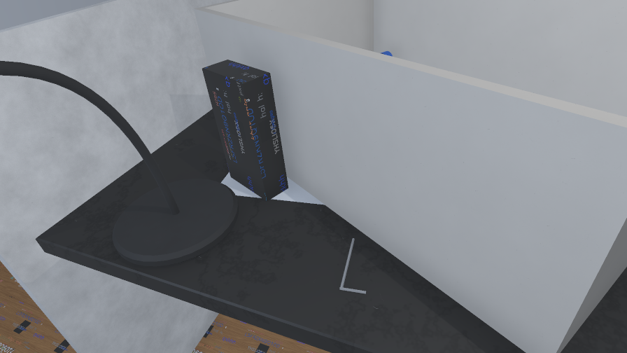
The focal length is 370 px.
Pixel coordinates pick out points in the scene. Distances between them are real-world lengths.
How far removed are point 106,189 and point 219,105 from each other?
0.250m

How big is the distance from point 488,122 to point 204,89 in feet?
2.695

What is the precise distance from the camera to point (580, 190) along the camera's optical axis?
0.755ft

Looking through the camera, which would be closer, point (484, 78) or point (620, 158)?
point (620, 158)

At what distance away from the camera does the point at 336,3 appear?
740 millimetres

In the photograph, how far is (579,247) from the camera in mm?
246

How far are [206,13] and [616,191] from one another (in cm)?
54.3

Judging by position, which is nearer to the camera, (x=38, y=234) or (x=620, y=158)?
(x=620, y=158)

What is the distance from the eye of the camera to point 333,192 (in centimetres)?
47.8

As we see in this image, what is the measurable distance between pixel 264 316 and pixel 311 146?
20.9cm

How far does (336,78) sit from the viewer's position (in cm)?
37.6

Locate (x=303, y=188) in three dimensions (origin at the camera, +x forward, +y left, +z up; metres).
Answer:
(0.545, 0.015, -0.017)

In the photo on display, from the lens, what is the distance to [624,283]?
0.371m

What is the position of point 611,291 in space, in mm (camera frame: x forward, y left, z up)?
(365, -291, -112)

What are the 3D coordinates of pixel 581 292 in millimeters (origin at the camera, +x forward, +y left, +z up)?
(258, -185, -80)

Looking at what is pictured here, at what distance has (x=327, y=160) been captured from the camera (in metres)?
0.458

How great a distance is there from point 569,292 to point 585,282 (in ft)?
0.055

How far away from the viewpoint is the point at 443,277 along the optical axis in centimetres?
37.2

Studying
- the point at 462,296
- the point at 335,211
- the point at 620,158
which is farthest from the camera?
the point at 335,211

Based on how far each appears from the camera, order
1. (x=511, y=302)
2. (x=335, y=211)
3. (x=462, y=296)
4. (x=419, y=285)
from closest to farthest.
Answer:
(x=511, y=302)
(x=462, y=296)
(x=419, y=285)
(x=335, y=211)

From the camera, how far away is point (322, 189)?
500mm

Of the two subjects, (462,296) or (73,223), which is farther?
(73,223)

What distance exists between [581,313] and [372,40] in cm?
68.9
